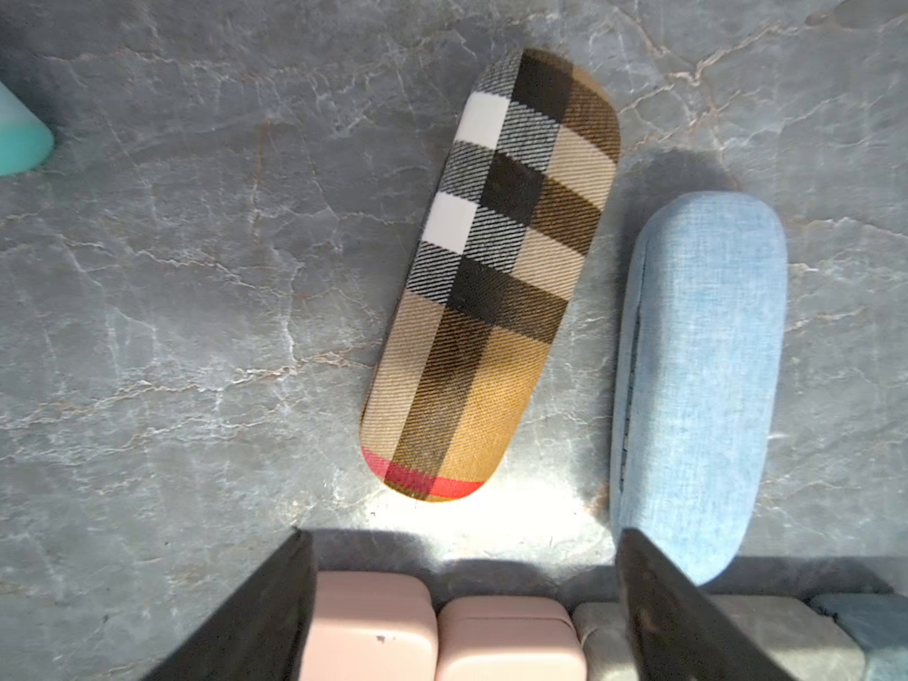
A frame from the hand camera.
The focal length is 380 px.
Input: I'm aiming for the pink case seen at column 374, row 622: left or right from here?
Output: Left.
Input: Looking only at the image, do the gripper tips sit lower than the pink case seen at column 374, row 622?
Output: No.
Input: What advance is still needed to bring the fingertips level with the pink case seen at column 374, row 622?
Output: 1.1 inches.
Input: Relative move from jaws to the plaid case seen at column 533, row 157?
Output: 1.0 inches right, 3.2 inches up, 2.9 inches forward.
